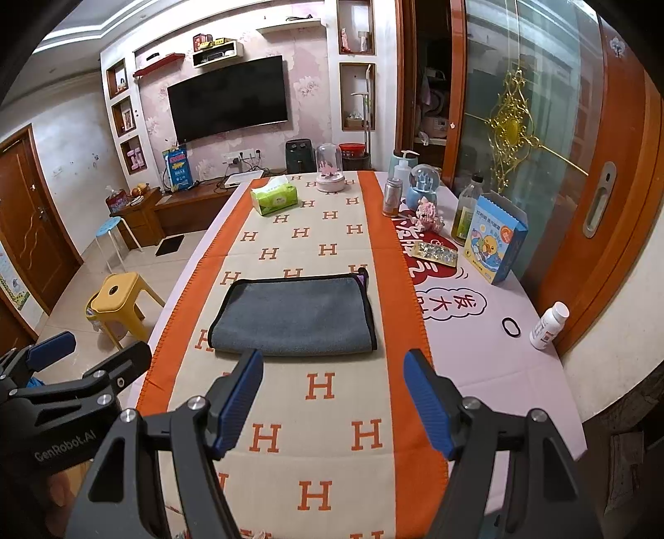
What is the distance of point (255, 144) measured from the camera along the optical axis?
6.538ft

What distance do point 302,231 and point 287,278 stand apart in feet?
0.654

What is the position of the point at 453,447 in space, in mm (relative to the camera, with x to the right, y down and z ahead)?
(41, 56, 66)

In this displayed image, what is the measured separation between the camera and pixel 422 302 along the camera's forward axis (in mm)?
494

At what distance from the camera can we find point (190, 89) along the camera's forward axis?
4.817 ft

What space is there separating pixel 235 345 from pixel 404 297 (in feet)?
1.108

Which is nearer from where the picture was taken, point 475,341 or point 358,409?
point 358,409

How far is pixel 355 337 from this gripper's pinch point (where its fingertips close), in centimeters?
28.9

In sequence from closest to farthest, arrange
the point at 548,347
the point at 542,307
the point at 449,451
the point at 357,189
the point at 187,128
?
1. the point at 449,451
2. the point at 548,347
3. the point at 542,307
4. the point at 357,189
5. the point at 187,128

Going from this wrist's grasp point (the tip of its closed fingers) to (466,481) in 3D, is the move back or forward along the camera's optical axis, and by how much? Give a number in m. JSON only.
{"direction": "back", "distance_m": 0.080}

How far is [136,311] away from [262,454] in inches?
64.01

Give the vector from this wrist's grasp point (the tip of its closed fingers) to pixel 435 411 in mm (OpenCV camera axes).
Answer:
(39, 13, -44)

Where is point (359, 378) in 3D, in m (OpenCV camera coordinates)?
(0.042, 0.151, 0.386)

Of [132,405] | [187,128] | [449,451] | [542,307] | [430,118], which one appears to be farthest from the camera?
[187,128]

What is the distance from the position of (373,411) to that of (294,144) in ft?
6.672

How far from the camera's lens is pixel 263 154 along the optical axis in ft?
6.772

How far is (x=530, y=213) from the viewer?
1.657 feet

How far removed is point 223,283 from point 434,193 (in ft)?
2.152

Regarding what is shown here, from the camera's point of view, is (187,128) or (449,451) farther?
(187,128)

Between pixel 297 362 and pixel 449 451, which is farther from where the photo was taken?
pixel 297 362

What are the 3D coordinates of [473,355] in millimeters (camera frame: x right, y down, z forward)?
(254, 128, 398)

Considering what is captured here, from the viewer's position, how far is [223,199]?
194.3 centimetres

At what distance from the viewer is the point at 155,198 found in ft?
6.443

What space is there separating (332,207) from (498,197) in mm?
502

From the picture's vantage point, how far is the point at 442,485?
0.247m

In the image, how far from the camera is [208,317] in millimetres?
484

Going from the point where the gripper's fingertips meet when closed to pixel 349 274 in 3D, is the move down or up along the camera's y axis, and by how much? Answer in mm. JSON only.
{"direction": "up", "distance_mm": 57}
